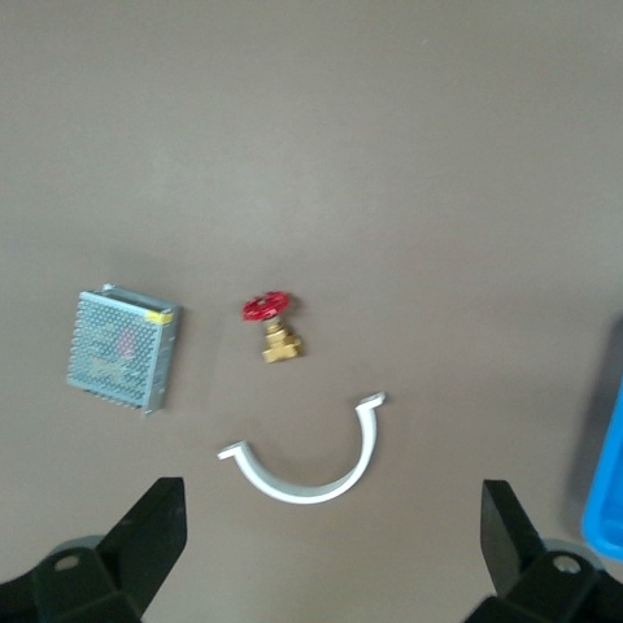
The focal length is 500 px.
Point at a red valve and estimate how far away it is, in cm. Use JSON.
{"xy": [270, 304], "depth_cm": 52.7}
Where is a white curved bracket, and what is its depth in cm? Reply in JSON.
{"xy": [287, 492], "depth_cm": 57.4}
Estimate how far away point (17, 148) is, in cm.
58.3
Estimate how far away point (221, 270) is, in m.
0.566
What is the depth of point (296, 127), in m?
0.533
